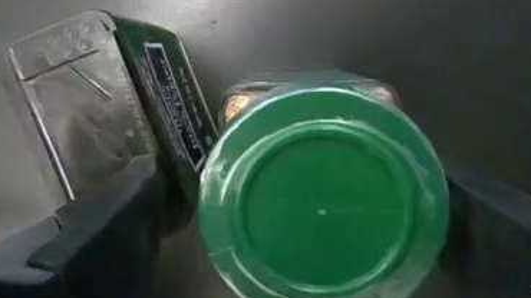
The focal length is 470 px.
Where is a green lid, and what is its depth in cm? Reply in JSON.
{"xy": [323, 185], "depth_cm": 7.7}
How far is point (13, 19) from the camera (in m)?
0.187
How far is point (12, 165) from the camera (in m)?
0.194
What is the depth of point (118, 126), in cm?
11.2
